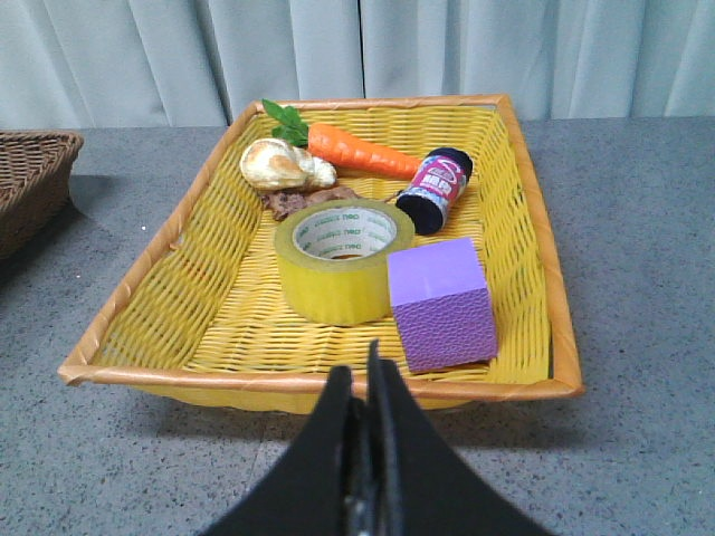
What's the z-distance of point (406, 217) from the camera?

About 17.5 in from the camera.

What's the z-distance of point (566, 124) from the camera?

About 27.4 in from the camera.

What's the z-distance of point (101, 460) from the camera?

About 13.6 in from the camera.

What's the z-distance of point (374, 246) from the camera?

About 18.5 in from the camera.

